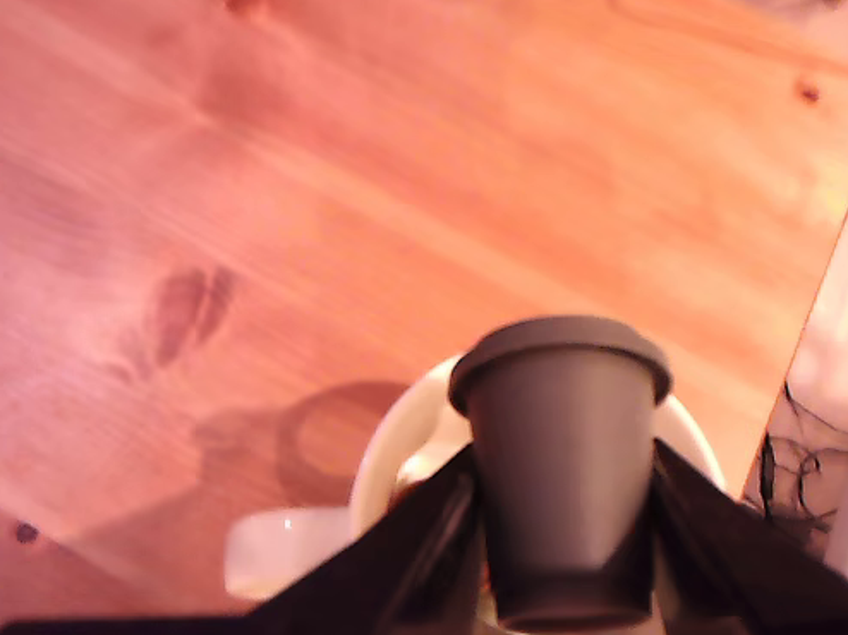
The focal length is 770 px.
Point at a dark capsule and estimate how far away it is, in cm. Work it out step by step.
Position in the image: (560, 477)
Endpoints: (559, 316), (559, 632)
Apparent span = 632 - 316 = 316 px
Real span ≈ 4.4 cm
Distance = focal length * real span / apparent span = 770 * 4.4 / 316 = 10.7 cm
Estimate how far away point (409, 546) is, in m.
0.092
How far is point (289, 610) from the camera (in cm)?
7.6
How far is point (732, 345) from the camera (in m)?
0.278
